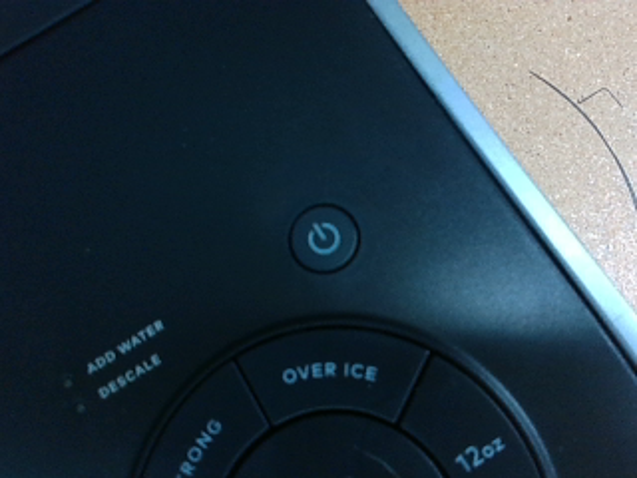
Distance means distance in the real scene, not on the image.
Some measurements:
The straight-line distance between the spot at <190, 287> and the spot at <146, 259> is 1 cm.
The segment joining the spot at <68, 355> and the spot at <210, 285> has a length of 3 cm.
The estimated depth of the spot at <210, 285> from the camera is 11 cm.
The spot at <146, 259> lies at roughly 11 cm from the camera.
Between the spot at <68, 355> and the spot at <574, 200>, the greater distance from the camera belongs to the spot at <574, 200>.
